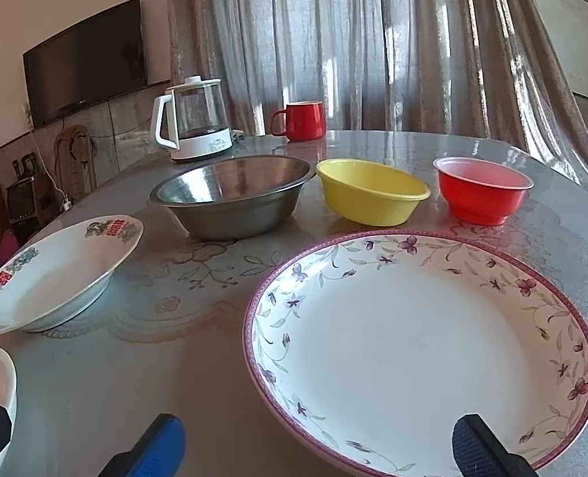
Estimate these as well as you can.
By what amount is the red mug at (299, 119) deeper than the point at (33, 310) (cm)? 47.1 cm
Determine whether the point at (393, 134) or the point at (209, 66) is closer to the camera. the point at (393, 134)
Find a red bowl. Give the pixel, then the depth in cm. (482, 188), 30.9 cm
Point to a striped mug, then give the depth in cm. I can't answer that: there isn't a striped mug in the photo.
